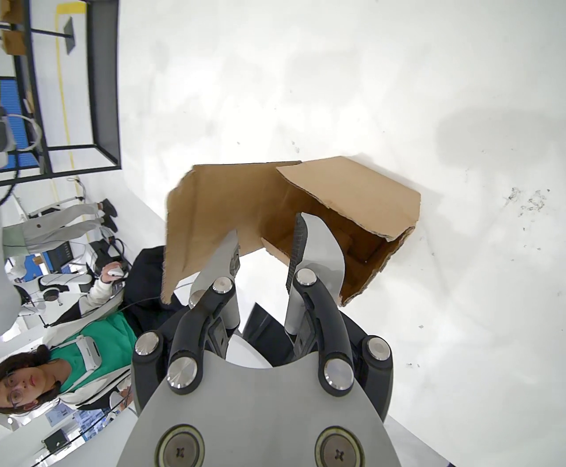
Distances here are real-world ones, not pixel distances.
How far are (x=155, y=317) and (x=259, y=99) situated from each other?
3.810 ft

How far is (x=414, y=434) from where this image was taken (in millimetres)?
243

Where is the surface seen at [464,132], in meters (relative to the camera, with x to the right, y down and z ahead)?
(0.148, -0.073, 0.142)

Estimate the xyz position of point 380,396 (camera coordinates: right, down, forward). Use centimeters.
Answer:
(3.4, 4.9, 5.9)

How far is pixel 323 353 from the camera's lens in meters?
0.062

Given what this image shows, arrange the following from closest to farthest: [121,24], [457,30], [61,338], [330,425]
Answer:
[330,425] < [457,30] < [121,24] < [61,338]

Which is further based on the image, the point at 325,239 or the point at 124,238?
the point at 124,238

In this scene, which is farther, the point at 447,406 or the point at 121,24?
the point at 121,24

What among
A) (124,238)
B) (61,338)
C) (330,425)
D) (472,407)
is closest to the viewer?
(330,425)

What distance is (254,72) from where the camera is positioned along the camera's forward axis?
22.8 centimetres

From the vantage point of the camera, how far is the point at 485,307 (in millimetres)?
166

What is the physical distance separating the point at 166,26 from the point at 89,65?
1.188 m

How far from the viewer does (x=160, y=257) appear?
3.738ft

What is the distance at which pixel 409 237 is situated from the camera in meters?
0.189

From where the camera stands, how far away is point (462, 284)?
0.173 meters

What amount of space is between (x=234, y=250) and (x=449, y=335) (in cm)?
23.0

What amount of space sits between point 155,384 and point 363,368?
64mm

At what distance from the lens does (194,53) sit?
26.7 cm

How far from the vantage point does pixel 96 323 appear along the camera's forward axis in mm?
984

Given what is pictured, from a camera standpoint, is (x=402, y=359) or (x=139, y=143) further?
(x=139, y=143)

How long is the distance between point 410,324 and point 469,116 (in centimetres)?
19.7

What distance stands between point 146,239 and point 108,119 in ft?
4.336

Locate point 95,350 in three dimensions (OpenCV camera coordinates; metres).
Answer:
(-0.729, 0.513, 0.895)
